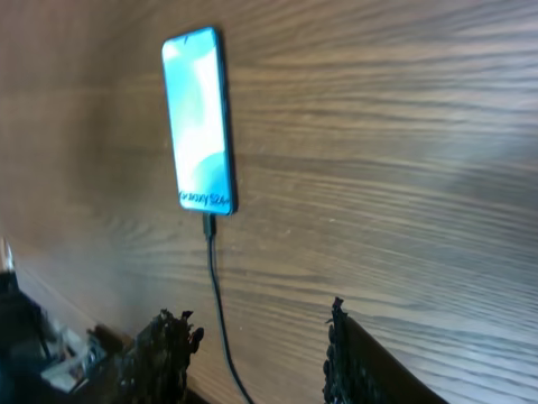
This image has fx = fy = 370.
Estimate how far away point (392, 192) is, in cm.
23.3
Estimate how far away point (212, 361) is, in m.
0.402
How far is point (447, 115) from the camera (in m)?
0.204
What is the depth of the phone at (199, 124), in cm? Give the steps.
True size ≈ 15.7 cm
Edges: (189, 32), (209, 212)
Apparent size = √((209 − 189)² + (212 − 32)²) = 181 px
Distance from the camera = focal length × true size / apparent size = 370 × 15.7 / 181 = 32.1 cm
